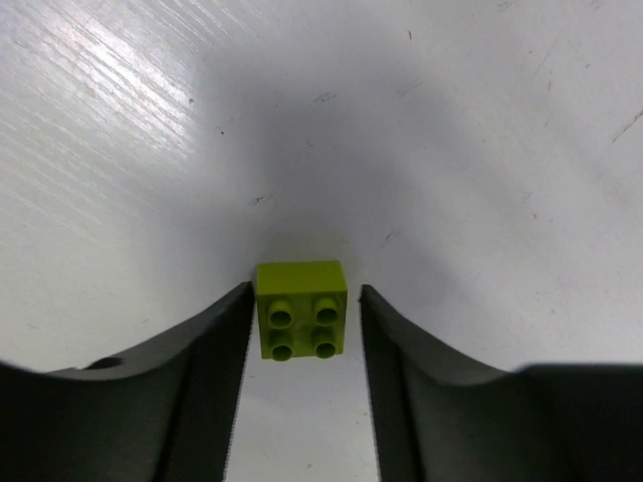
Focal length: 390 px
What's the distance from the claw tips to the yellow-green lego seen at column 302, row 296? In mm, please.
=> 15 mm
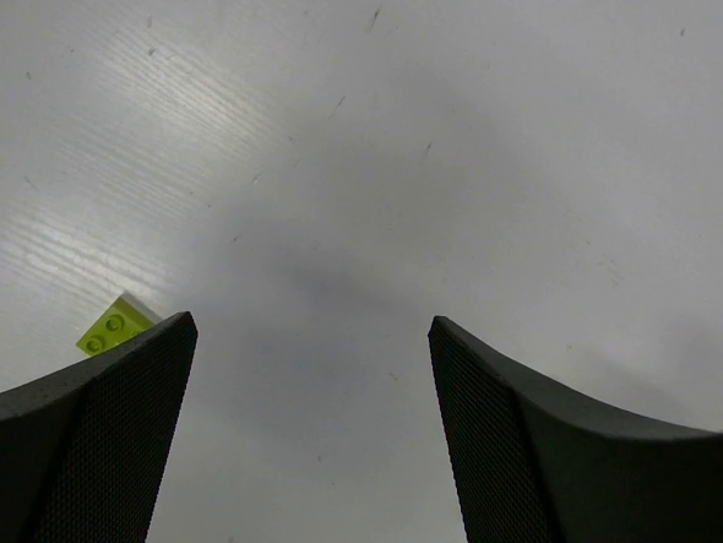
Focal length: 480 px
What's the distance from the claw tips to the yellow-green lego seen at column 123, row 322? In mm, please.
=> 165 mm
